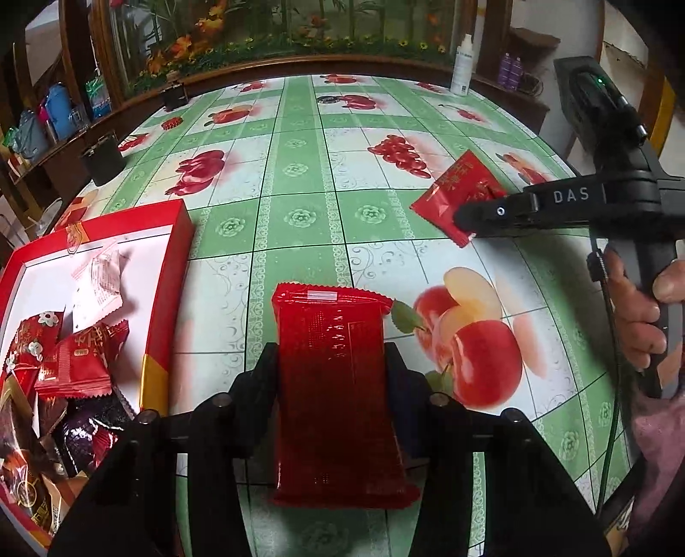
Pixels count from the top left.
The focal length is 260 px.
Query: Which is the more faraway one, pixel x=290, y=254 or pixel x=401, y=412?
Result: pixel x=290, y=254
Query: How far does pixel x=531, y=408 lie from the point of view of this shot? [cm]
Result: 10.3
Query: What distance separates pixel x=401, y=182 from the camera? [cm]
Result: 21.2
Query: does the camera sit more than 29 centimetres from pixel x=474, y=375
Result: no
